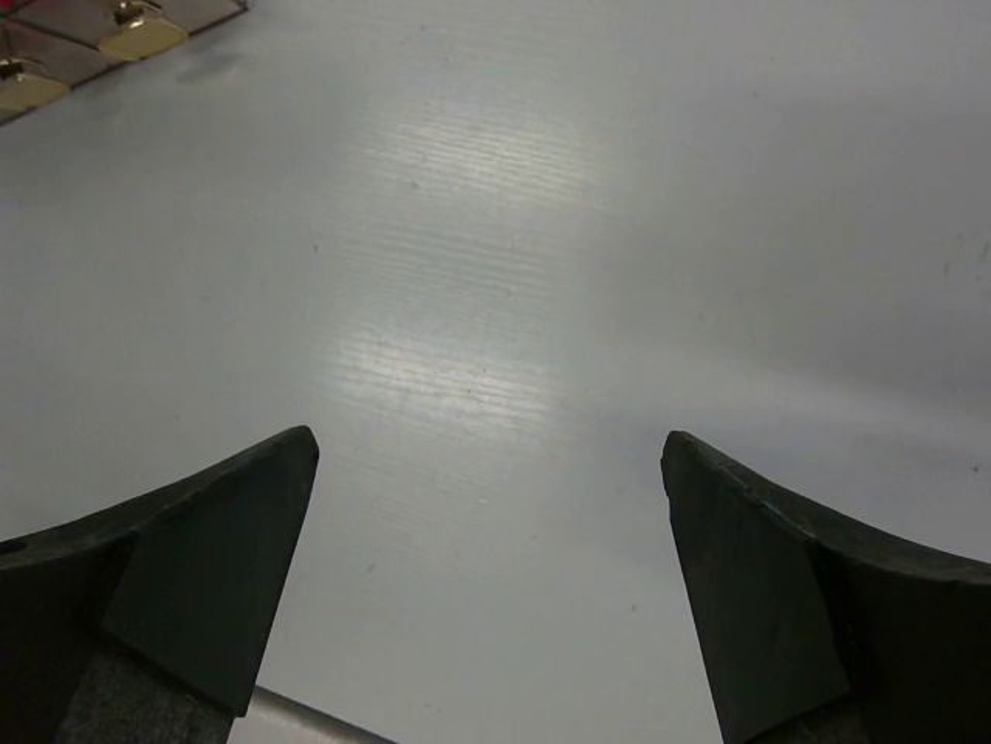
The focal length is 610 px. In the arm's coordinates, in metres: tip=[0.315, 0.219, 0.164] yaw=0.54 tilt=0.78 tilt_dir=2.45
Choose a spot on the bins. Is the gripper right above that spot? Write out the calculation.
Bins: pixel (126, 24)
Spot straight below the gripper: (598, 363)
Error right in the picture ≈ -0.212 m
Error up in the picture ≈ 0.158 m
Picture right, in the arm's axes = (cos(yaw), sin(yaw)) = (cos(0.54), sin(0.54)) = (0.858, 0.514)
Picture up, in the arm's axes = (-sin(yaw), cos(yaw)) = (-0.514, 0.858)
Move = error right × picture right + error up × picture up = -0.212 × (0.858, 0.514) + 0.158 × (-0.514, 0.858) = (-0.263, 0.027) m
Goal = tip + move = (0.315, 0.219) + (-0.263, 0.027) = (0.052, 0.246) m
Length of the move = √((-0.263)² + 0.027²) = 0.264 m
Lined up (within 0.02 m)? 0.264 ≥ 0.02, so no
